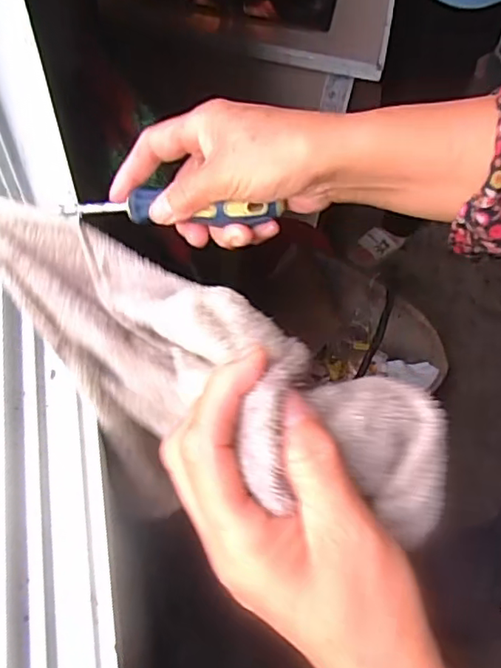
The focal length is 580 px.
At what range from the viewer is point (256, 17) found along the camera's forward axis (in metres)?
1.211

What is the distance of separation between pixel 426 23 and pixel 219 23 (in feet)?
1.388

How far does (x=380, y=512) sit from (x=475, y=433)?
1591 millimetres

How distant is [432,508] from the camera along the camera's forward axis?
242 mm

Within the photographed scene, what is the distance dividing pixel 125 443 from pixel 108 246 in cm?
17.4

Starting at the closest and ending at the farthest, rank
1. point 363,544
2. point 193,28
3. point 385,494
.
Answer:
1. point 363,544
2. point 385,494
3. point 193,28

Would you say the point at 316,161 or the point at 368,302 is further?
the point at 368,302

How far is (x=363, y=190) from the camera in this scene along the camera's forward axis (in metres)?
0.346

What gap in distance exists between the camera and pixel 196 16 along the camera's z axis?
1.198m

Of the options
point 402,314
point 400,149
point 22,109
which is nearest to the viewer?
point 400,149

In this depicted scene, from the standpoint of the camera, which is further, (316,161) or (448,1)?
(448,1)

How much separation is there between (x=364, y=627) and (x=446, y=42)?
134.3cm

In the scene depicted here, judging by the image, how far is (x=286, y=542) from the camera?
20.1 centimetres

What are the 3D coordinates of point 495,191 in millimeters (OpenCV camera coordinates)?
(126, -72, 308)

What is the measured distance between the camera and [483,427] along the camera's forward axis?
1.693 meters

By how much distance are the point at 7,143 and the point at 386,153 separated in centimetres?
33.2

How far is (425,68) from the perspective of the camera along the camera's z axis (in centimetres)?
130.1

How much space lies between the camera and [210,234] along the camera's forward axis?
15.07 inches

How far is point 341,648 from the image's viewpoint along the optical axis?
0.637 feet

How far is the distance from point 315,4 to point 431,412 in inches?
48.24

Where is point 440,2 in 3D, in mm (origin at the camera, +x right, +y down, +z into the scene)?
(380, -661, 1233)

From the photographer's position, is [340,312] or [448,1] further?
[340,312]

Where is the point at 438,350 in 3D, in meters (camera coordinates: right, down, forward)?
(0.478, 0.047, 1.484)
